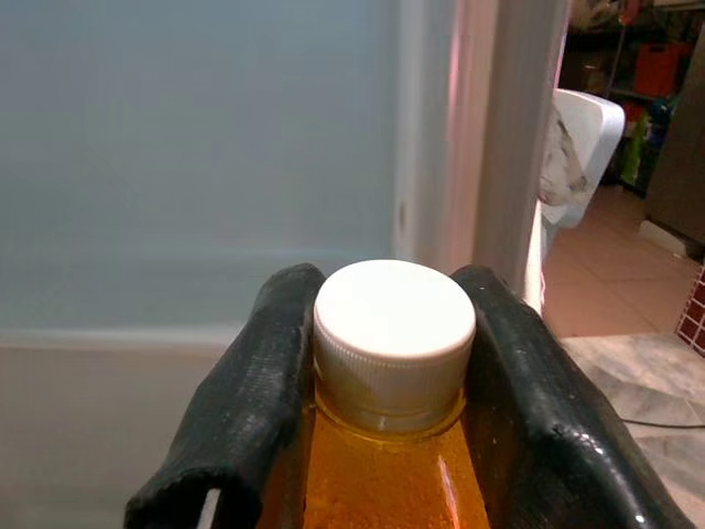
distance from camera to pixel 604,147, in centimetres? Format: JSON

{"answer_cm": 67.3}

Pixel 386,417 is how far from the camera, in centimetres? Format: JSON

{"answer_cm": 7.2}

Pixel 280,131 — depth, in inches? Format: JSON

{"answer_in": 7.8}

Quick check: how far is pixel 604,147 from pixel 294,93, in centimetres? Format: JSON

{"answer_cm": 64.4}

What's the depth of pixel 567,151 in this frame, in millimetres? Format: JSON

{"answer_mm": 756}

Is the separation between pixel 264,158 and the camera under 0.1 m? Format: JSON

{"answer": false}

